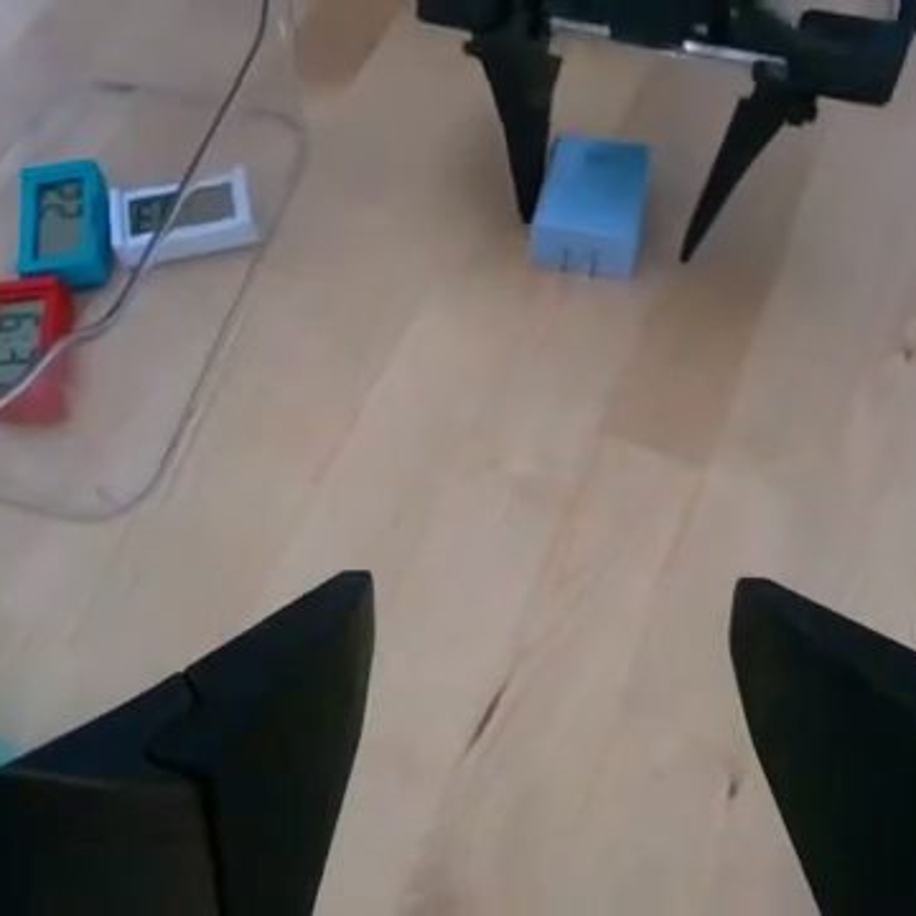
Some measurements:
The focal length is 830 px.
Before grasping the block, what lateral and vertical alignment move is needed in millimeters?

41 to the right, 39 up

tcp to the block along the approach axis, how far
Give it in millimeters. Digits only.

282

